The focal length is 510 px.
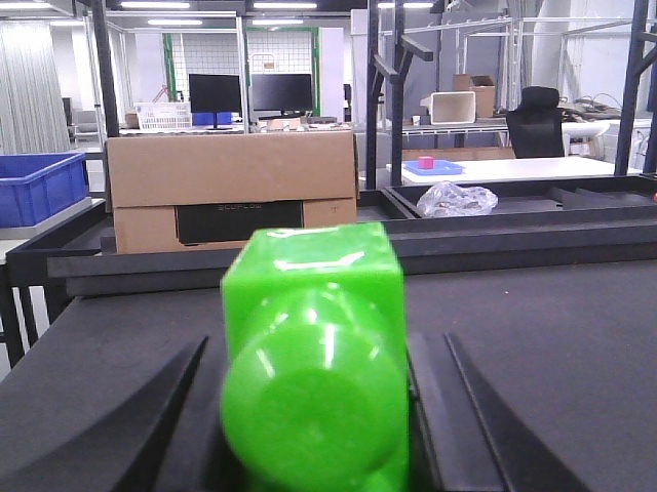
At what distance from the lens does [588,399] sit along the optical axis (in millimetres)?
606

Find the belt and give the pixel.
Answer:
(534, 328)

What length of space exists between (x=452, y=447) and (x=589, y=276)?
1.038 metres

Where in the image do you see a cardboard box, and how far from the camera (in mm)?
(231, 190), 942 mm

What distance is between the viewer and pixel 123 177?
916 millimetres

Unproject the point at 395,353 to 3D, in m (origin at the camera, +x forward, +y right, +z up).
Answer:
(0.088, 0.013, -0.022)

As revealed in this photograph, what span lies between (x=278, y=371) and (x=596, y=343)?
781 mm

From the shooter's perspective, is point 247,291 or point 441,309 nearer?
point 247,291

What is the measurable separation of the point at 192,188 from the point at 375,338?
88.4 cm

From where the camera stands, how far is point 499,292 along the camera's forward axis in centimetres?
91.8

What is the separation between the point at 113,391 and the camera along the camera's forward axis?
25.62 inches

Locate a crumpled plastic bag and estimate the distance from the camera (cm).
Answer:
[458,198], 174.0 cm

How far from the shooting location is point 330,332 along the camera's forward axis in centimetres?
8.3

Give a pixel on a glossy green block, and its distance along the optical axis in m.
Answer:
(313, 297), 0.089 m

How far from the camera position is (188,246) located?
0.953 m

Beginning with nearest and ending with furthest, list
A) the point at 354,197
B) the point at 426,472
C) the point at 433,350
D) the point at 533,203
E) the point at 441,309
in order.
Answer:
the point at 426,472, the point at 433,350, the point at 441,309, the point at 354,197, the point at 533,203

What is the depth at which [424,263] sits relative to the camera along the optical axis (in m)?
1.005

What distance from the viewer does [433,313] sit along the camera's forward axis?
84.4 cm

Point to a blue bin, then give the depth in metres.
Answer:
(42, 183), 1.486 metres

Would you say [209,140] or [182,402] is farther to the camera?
[209,140]

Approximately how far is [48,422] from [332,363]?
2.088 feet

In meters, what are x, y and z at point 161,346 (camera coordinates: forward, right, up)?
(0.754, -0.232, -0.182)
